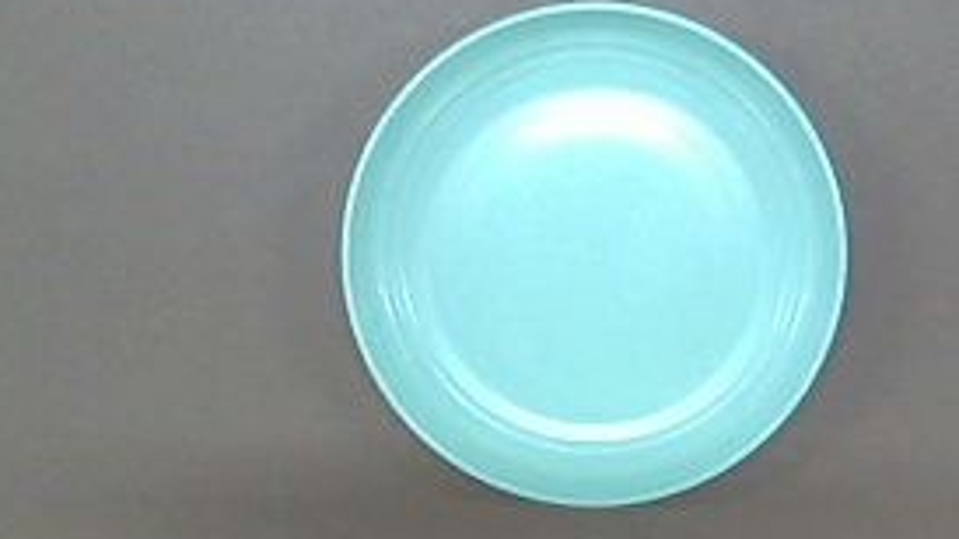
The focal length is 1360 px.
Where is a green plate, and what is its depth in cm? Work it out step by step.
Location: (593, 253)
Edges: (341, 255), (848, 255)
Apparent span = 848 − 341 = 507 px
True span ≈ 19.9 cm
Distance from the camera = focal length × true span / apparent span = 1360 × 19.9 / 507 = 53.4 cm
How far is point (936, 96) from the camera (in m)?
0.549
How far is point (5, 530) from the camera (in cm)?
57.0
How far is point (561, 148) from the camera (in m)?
0.545
